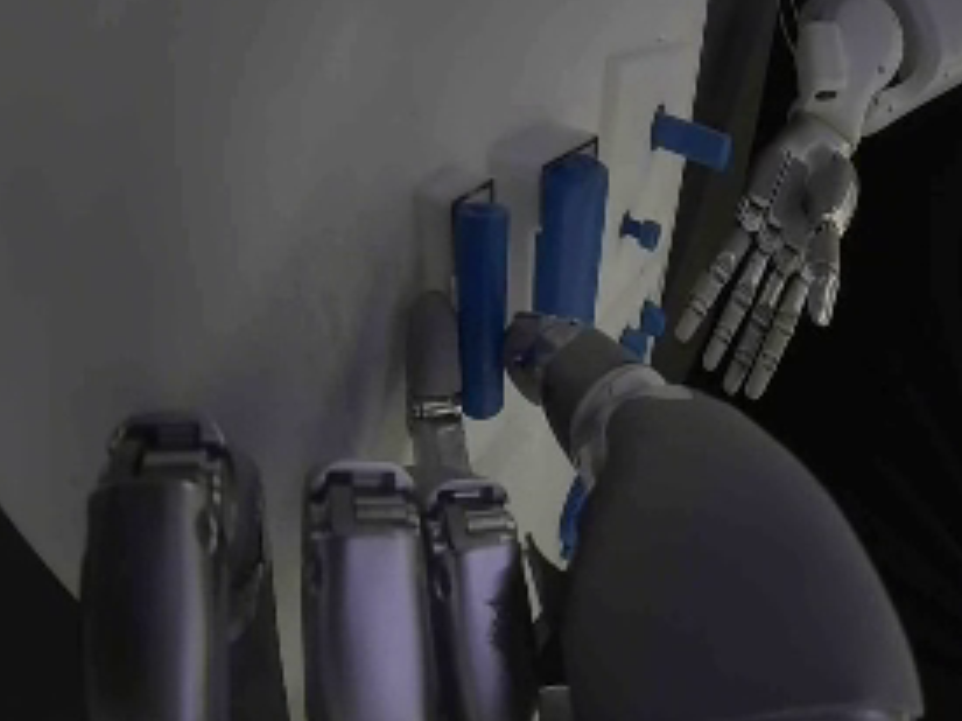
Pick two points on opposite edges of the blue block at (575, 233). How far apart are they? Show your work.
Real size ≈ 2.1 cm
Opposite edges: (540, 231), (603, 235)
Size in the image = √((603 − 540)² + (235 − 231)²) = 63 px
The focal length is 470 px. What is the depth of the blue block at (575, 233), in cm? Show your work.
Depth = focal length × real size ÷ size in the image = 470 × 2.1 ÷ 63 = 15.7 cm
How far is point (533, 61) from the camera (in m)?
0.140
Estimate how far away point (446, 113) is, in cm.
11.7
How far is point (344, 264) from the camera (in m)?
0.106
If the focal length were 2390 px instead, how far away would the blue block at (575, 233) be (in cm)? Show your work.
Depth = focal length × real size ÷ size in the image = 2390 × 2.1 ÷ 63 = 79.7 cm
